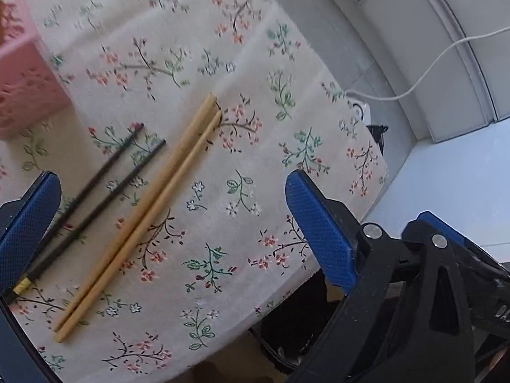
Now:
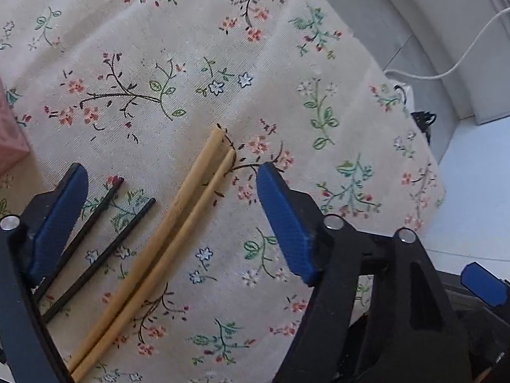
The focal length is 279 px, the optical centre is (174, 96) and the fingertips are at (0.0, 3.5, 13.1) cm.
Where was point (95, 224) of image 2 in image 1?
[117, 160]
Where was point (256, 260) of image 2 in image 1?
[236, 195]
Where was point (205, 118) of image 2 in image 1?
[203, 89]
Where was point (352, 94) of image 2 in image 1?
[306, 85]
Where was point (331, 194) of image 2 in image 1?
[290, 152]
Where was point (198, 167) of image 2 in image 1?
[196, 121]
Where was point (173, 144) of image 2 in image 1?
[180, 104]
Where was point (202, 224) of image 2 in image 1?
[197, 163]
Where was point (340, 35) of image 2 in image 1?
[299, 45]
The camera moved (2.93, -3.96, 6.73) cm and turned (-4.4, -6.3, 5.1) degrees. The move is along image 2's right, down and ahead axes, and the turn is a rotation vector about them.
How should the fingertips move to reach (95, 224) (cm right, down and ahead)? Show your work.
Match in image 1: (117, 160)
Lens distortion: too large to triangulate
Depth by eye ≈ 14.3 cm
Right of the camera ≈ -4.5 cm
Down from the camera ≈ 7.3 cm
From the fingertips = (right, down, depth) - fingertips = (-4.5, 7.3, 14.3) - (0.0, 3.5, 13.1) = (-4.5, 3.8, 1.2) cm
Between the fingers? no
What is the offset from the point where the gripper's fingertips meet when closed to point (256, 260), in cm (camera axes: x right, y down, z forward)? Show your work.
Match in image 1: (236, 195)
Lens distortion: too large to triangulate
Depth by eye ≈ 13.8 cm
Right of the camera ≈ 4.8 cm
Down from the camera ≈ 9.6 cm
From the fingertips = (right, down, depth) - fingertips = (4.8, 9.6, 13.8) - (0.0, 3.5, 13.1) = (4.8, 6.1, 0.7) cm
Between the fingers? no
